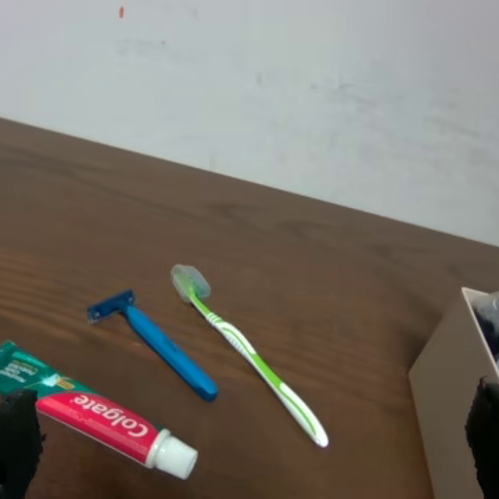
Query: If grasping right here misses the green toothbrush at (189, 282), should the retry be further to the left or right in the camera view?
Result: Left.
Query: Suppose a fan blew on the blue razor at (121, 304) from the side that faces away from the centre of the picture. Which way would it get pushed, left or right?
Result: Right.
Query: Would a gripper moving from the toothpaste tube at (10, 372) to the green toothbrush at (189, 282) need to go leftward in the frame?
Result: No.
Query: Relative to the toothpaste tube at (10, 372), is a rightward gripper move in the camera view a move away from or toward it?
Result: Away from.
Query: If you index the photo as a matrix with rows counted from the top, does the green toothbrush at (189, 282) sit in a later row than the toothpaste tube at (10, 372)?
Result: No.
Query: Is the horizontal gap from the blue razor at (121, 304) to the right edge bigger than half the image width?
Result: Yes.
